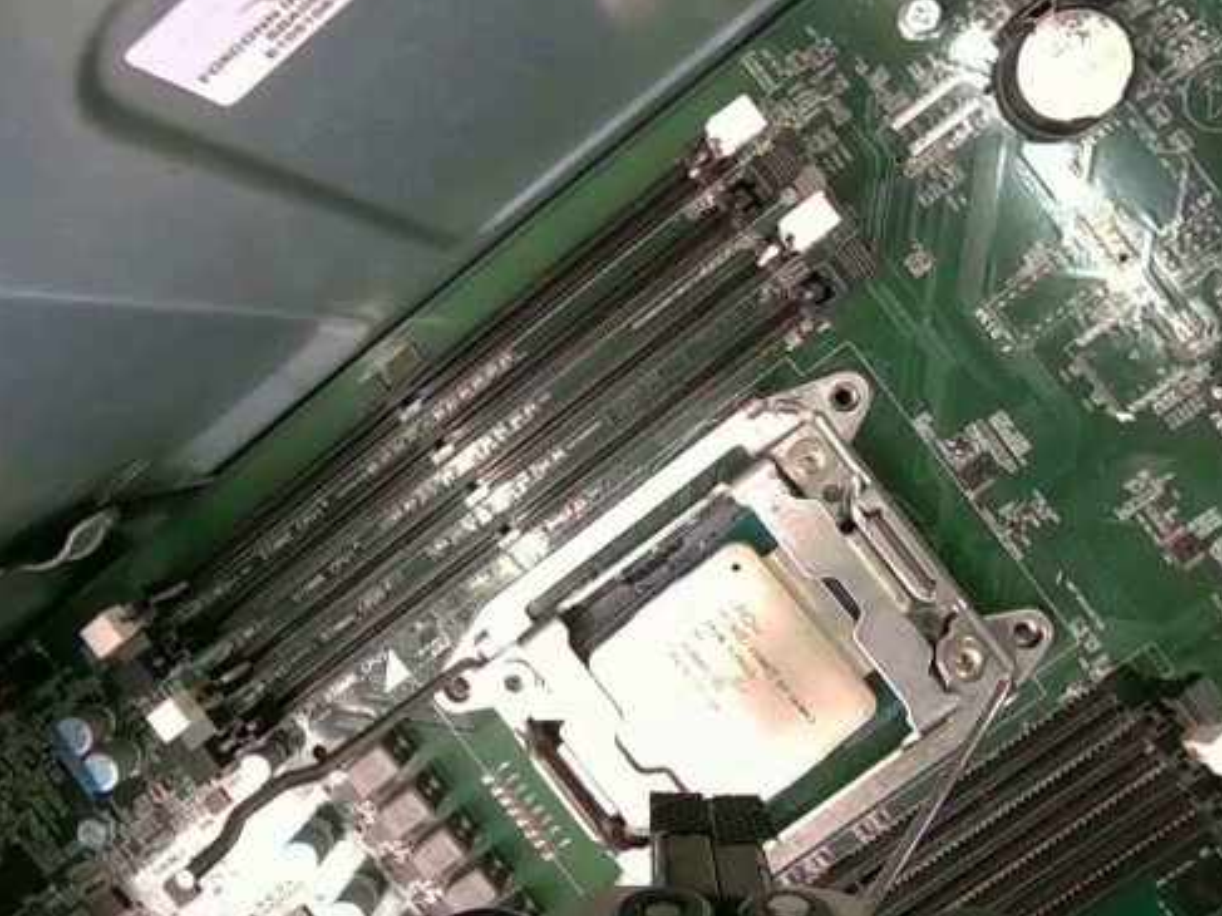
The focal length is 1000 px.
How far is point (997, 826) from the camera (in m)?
0.186
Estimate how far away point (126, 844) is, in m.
0.206
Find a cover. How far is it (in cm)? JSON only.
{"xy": [846, 520], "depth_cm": 18.2}
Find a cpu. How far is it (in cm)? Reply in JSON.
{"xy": [731, 663], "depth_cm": 18.3}
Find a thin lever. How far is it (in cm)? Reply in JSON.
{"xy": [942, 791], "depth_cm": 17.3}
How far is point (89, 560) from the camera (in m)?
0.193
